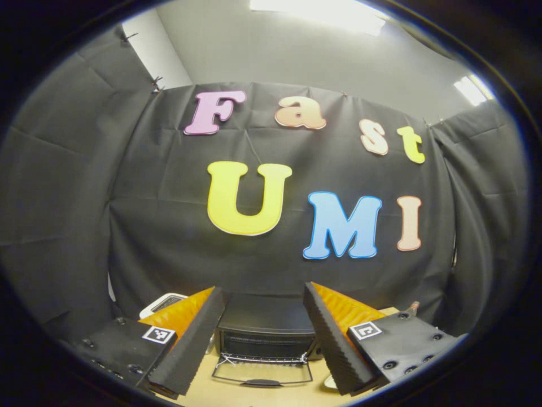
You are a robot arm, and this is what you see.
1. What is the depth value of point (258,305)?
Approximately 50.3 cm.
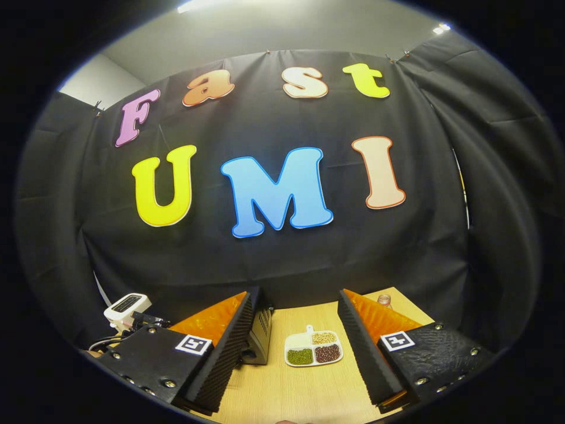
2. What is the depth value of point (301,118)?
Approximately 58.3 cm.
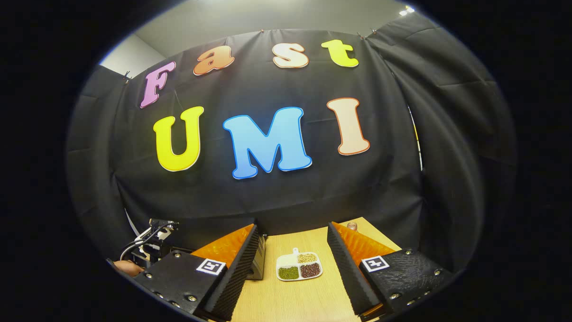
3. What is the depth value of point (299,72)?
Approximately 59.3 cm.
